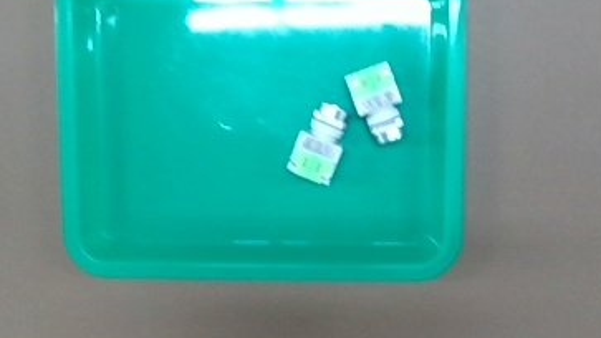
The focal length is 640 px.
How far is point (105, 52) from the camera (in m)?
0.554
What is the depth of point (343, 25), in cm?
54.2
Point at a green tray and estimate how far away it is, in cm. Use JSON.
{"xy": [141, 174], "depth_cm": 56.1}
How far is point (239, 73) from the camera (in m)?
0.550
